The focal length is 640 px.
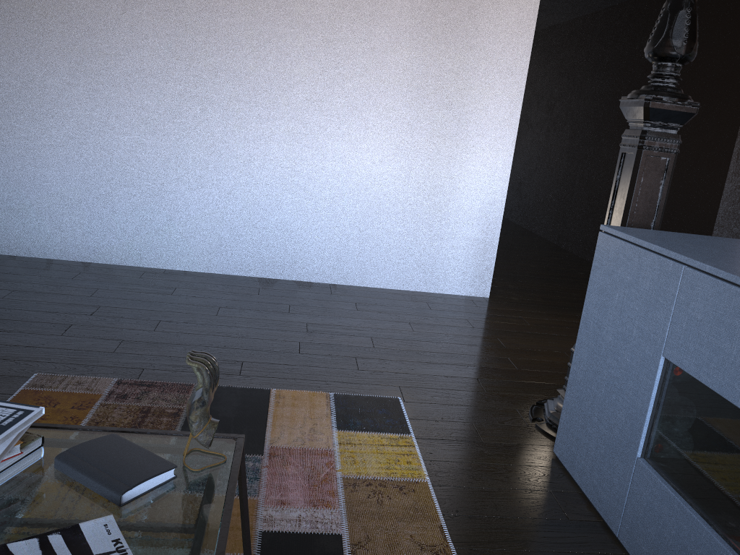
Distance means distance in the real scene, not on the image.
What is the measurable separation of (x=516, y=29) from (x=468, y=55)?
332mm

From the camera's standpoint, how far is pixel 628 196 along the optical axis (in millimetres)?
2278

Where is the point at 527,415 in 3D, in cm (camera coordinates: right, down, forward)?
(64, 54, 260)

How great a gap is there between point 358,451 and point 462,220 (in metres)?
2.39

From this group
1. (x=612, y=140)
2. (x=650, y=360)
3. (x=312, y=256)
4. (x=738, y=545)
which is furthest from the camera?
(x=612, y=140)

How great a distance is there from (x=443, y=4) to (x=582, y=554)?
322 centimetres

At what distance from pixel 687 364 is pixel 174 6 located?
11.1 feet

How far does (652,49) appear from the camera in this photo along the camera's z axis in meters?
2.19

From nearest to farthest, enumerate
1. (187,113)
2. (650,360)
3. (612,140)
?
1. (650,360)
2. (187,113)
3. (612,140)

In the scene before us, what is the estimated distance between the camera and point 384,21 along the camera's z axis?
152 inches

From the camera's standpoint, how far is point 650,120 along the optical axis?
7.23ft

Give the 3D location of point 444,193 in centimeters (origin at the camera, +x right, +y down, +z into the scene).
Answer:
(49, -57, 417)

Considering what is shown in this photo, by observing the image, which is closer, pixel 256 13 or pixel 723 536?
pixel 723 536

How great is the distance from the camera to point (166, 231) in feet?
13.3

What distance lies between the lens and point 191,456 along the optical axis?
1251 millimetres

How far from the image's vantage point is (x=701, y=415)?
155 centimetres

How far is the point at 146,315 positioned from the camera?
3.22 m

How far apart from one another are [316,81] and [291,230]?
935 millimetres

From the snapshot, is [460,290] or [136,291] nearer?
[136,291]

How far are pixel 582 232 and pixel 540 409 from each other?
13.6ft

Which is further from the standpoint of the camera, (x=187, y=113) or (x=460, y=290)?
(x=460, y=290)

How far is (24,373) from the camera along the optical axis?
95.4 inches

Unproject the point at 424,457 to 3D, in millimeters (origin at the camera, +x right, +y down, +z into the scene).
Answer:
(185, 596, 2170)
